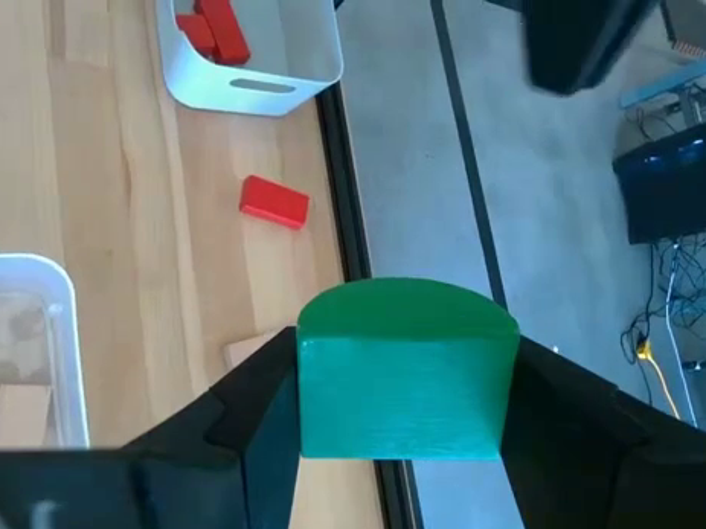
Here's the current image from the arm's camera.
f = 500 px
is the green block seen at [406, 340] over 7.1 cm wide
=> No.
How about the red block seen at [273, 203], does it exceed 2 cm across?
=> Yes.
How long is the red block seen at [273, 203] at its longest point? [cm] A rough figure will do.
=> 6 cm.
